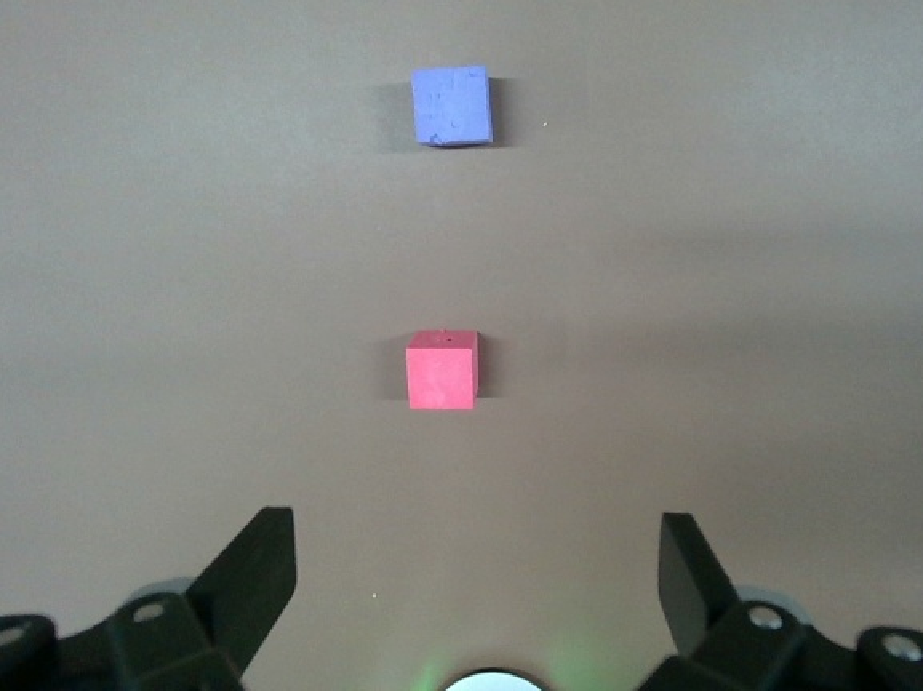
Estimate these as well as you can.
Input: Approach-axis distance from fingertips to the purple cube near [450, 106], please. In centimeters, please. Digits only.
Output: 36.5
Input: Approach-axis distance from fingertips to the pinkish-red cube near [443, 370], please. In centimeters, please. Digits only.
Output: 39.7
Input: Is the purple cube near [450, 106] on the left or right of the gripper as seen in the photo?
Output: left
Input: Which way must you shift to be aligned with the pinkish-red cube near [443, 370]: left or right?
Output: left
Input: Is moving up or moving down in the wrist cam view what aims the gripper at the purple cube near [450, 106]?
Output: up
